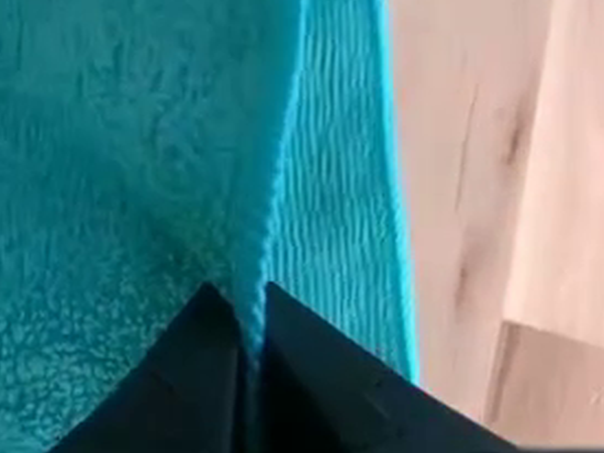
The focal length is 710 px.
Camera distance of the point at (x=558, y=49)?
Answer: 18.9 centimetres
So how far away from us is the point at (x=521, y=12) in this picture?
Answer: 18.6 centimetres
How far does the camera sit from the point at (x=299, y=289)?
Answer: 15.2 centimetres
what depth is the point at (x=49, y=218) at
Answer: 13.3 centimetres
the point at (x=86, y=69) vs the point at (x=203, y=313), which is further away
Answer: The point at (x=86, y=69)
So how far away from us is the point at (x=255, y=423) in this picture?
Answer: 9.0 centimetres
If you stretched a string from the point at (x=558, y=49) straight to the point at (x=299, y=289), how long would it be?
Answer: 9.3 centimetres
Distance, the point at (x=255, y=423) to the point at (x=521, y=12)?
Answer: 13.7 centimetres
